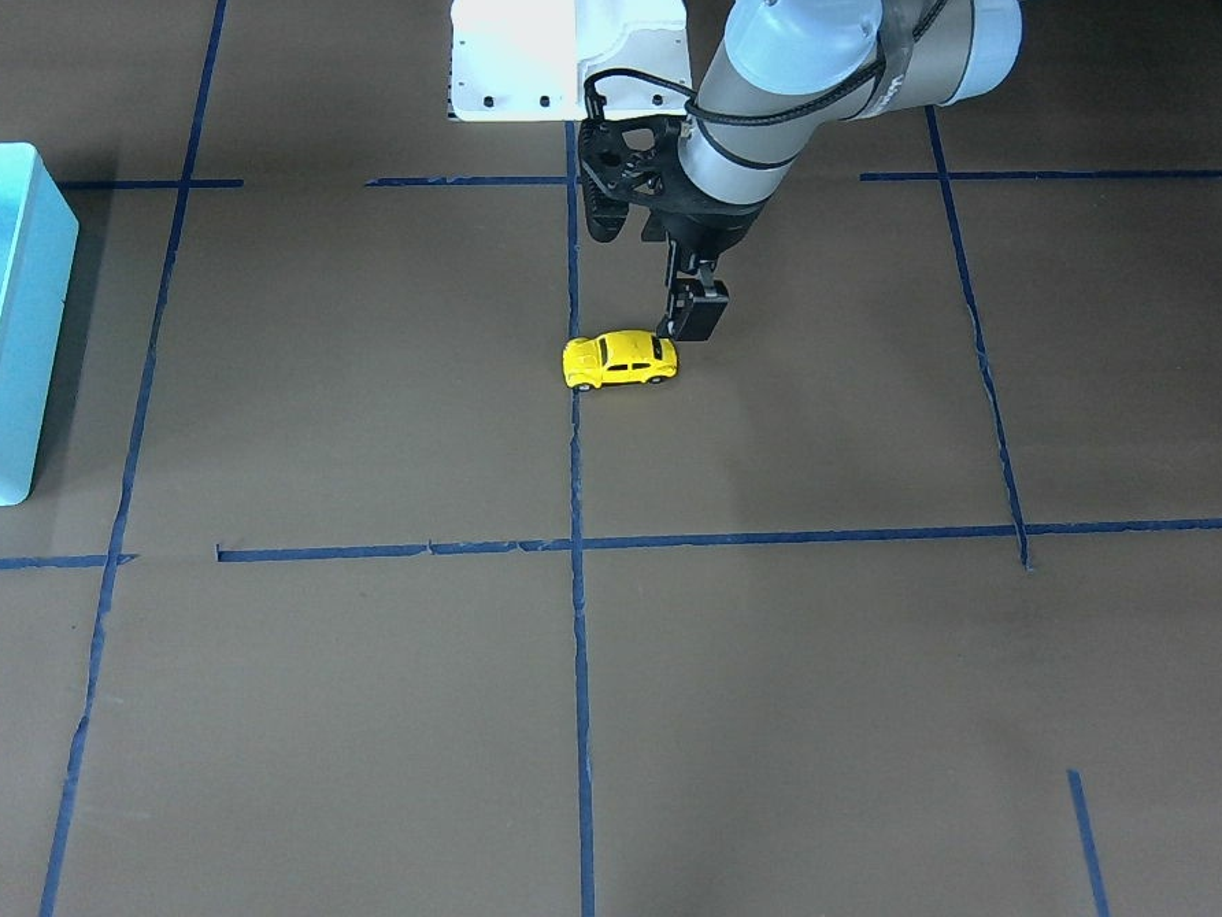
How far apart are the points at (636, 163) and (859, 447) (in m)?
0.387
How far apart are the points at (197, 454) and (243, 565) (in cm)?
11.6
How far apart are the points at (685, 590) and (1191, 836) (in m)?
0.447
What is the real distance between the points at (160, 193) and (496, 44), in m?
0.390
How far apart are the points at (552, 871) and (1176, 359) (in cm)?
75.2
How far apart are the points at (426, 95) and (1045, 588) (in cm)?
79.9
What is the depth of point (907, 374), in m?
0.918
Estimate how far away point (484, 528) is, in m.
0.834
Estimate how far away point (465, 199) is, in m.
0.977
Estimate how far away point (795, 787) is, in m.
0.758
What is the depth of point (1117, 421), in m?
0.910
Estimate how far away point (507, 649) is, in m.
0.791
